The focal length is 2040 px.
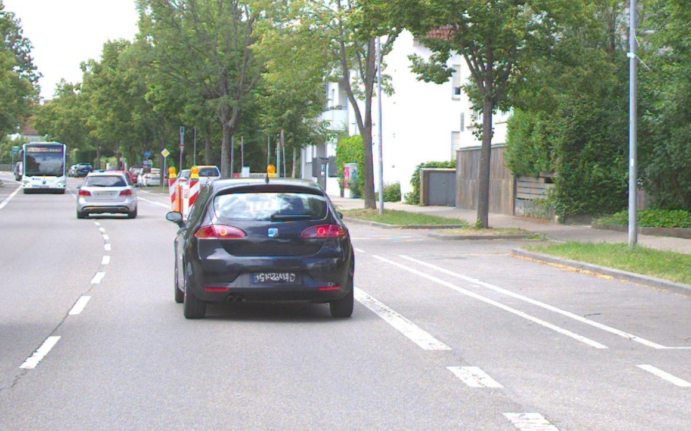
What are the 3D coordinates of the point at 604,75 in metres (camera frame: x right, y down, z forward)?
(5.64, -3.03, 44.36)

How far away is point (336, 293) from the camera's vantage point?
19.8m

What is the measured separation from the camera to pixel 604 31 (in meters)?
52.3

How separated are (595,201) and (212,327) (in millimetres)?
33053

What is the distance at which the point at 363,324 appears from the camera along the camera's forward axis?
20093mm

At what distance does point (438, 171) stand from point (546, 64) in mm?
32747

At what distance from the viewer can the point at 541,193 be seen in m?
57.1

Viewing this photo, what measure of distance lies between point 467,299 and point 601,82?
807 inches

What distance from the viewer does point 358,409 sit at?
13.3 meters

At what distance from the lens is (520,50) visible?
43.5 m

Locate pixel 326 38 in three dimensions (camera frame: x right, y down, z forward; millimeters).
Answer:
(-605, -5570, 64672)

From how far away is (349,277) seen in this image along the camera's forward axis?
64.9 ft

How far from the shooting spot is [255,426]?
1238cm

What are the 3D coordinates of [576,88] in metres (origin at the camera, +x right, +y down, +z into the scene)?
(5.06, -2.77, 44.53)

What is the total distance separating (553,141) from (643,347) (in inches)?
1414

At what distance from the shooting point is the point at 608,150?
52.0 metres
